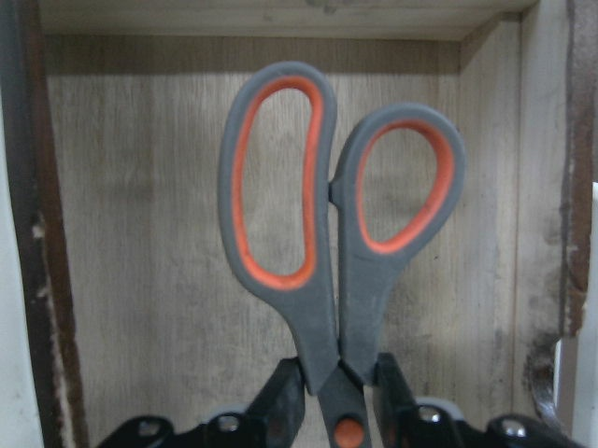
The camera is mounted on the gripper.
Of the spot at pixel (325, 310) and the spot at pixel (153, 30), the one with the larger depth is the spot at pixel (153, 30).
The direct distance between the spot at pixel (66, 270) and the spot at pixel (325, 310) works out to 0.082 m.
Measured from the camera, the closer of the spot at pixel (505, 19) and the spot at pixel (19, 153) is the spot at pixel (19, 153).
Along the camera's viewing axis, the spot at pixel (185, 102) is 0.205 m out.
